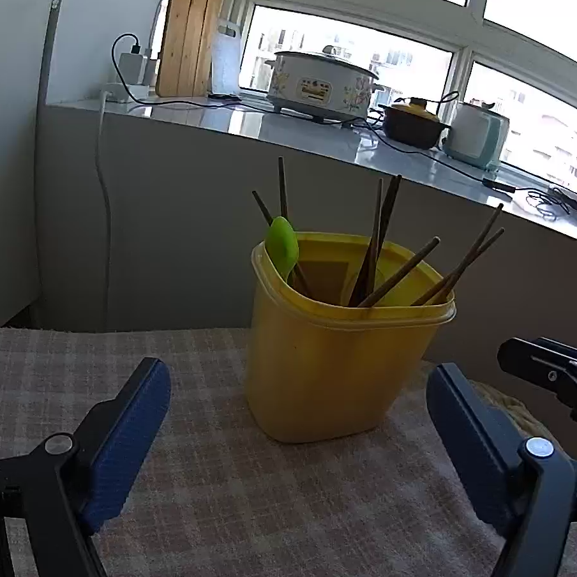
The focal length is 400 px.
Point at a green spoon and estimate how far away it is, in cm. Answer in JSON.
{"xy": [282, 246], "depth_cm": 28.0}
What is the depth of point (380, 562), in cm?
20.3
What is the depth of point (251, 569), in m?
0.187
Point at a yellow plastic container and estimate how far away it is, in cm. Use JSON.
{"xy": [338, 357], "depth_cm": 23.8}
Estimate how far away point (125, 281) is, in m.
0.510
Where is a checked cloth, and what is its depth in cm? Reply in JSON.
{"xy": [38, 389], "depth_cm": 26.2}
